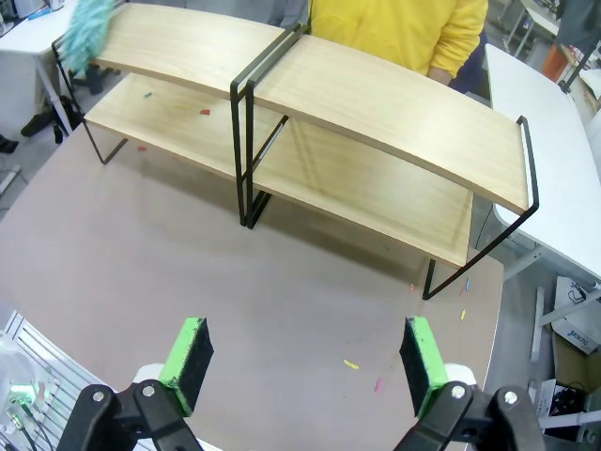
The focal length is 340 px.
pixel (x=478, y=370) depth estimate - 60 centimetres.
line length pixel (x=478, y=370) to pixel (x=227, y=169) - 64 centimetres.
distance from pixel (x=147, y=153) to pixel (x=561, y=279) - 220 centimetres.
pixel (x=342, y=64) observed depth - 46 centimetres.
